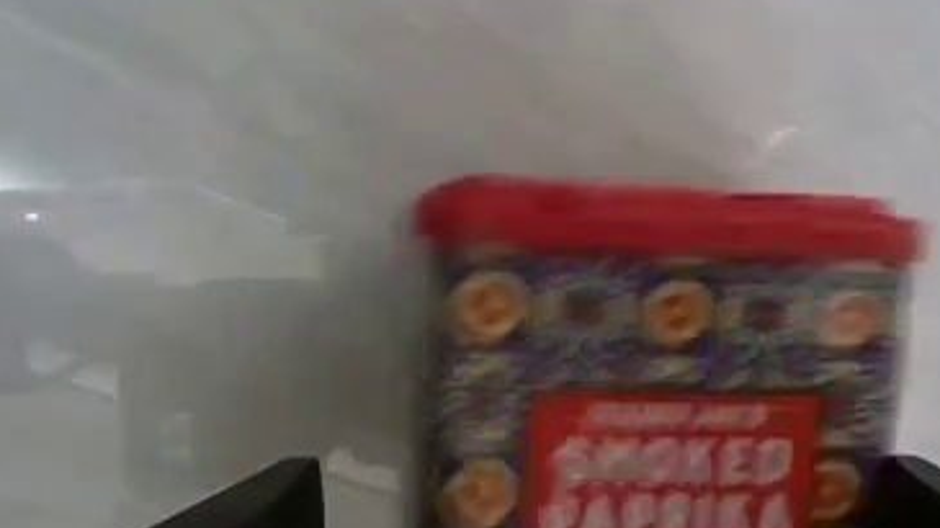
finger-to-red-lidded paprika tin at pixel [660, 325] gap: 3 cm
